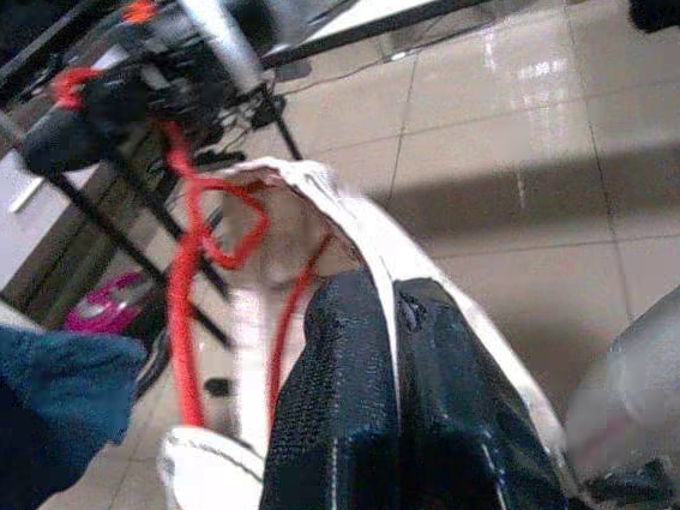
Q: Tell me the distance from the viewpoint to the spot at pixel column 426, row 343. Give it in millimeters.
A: about 69 mm
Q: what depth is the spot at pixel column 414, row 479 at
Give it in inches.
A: about 2.4 in
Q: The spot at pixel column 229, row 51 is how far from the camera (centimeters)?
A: about 22.8 cm
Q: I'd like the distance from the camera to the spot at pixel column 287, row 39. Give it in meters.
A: about 0.243 m
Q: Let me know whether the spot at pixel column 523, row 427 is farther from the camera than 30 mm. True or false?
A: true
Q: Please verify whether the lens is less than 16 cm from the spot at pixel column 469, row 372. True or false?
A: true
